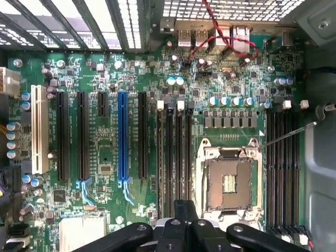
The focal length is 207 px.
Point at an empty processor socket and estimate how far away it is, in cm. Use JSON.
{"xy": [229, 181], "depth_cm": 22.9}
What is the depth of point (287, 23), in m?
0.20
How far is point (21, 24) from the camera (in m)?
0.16
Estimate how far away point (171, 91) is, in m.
0.22
